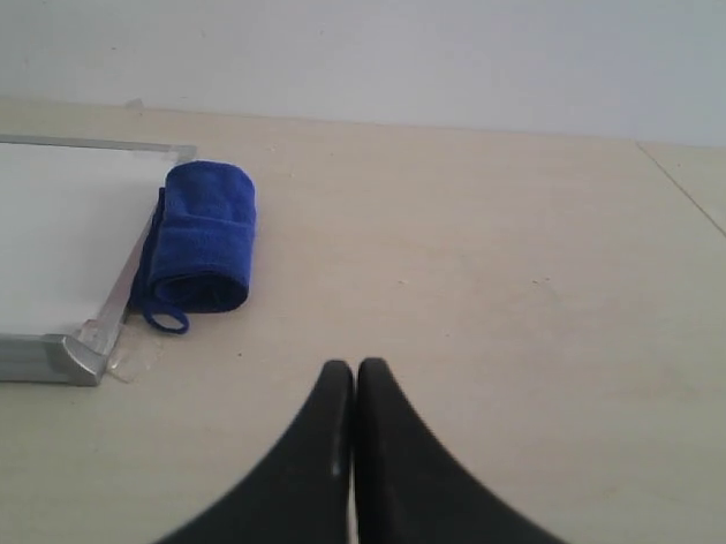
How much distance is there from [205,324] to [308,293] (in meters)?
0.075

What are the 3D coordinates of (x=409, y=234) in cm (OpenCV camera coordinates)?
(4.0, -3.2, 48.1)

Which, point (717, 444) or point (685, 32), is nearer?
point (717, 444)

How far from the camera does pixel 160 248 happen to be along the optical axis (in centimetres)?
37.8

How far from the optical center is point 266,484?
7.4 cm

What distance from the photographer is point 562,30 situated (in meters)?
0.594

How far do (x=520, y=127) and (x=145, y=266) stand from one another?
46.2 centimetres

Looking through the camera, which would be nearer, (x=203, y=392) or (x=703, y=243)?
(x=203, y=392)

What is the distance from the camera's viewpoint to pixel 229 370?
0.347 m

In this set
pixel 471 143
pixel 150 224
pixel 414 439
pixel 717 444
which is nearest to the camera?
pixel 414 439

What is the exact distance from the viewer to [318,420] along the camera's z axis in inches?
3.57

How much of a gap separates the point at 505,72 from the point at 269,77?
262mm

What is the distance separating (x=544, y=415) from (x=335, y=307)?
152 millimetres

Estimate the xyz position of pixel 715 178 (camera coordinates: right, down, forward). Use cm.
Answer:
(37.7, -10.1, 61.2)

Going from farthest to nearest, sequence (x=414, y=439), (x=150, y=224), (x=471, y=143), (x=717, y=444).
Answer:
1. (x=471, y=143)
2. (x=150, y=224)
3. (x=717, y=444)
4. (x=414, y=439)

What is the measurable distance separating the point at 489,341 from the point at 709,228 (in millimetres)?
287

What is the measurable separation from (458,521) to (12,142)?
62.2 centimetres

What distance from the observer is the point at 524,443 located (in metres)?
0.322

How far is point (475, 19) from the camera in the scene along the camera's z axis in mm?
586

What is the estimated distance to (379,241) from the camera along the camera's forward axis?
18.45 inches

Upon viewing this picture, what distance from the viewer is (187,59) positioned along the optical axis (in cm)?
61.5

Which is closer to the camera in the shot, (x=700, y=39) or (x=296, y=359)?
(x=296, y=359)

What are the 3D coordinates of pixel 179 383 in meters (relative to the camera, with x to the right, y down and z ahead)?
(-0.108, 0.065, 0.337)
